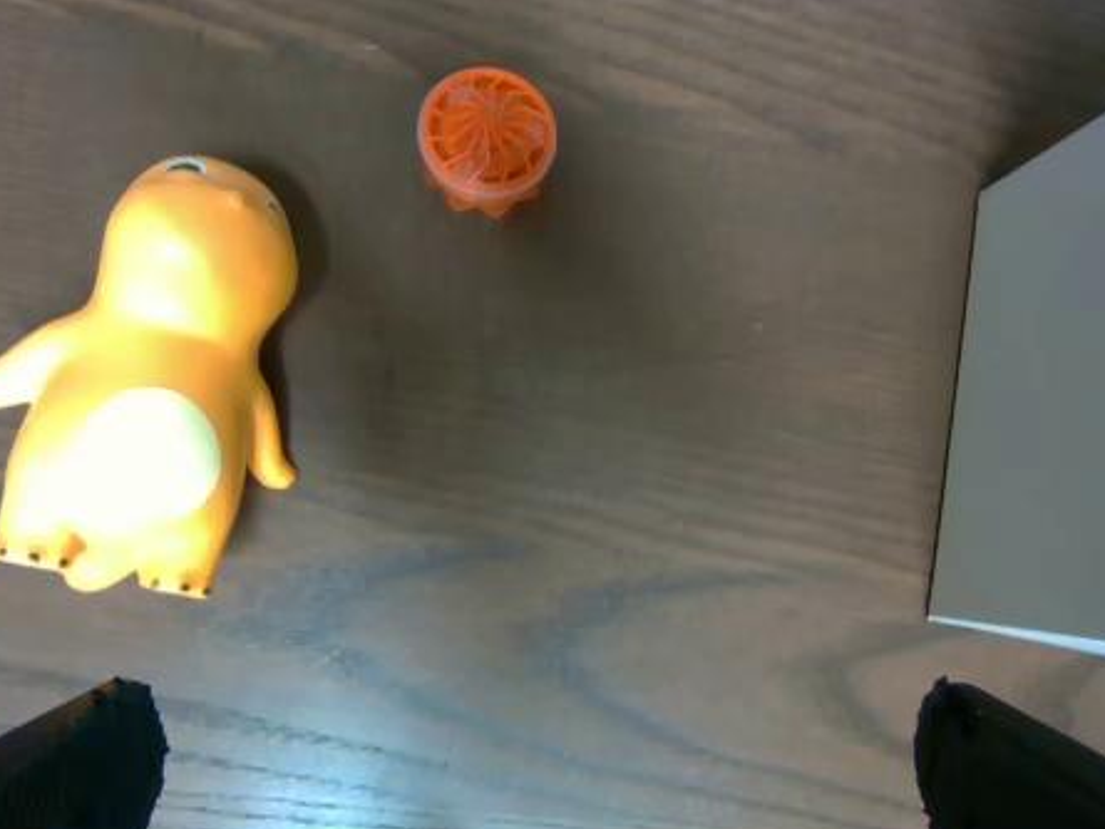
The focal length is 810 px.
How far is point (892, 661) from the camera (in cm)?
31.7
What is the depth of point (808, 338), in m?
0.330
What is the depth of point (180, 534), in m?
0.236
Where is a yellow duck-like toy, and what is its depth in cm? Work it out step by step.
Location: (152, 428)
Edges: (123, 576), (128, 189)
Apparent span = √((128 − 123)² + (576 − 189)²) = 387 px
Real span ≈ 11.7 cm
Depth = focal length × real span ÷ apparent span = 810 × 11.7 ÷ 387 = 24.5 cm
